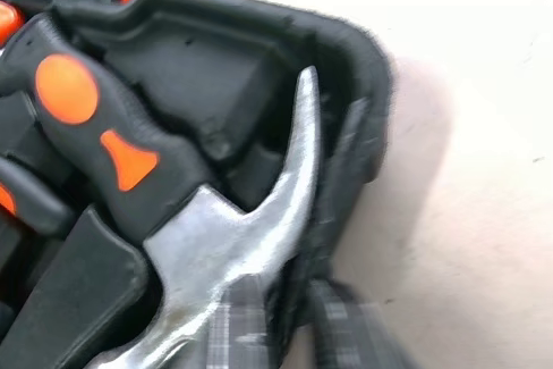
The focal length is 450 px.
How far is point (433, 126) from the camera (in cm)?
10.8
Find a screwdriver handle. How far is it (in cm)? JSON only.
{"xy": [145, 170], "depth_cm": 10.9}
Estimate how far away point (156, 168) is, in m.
0.108
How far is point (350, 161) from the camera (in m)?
0.093
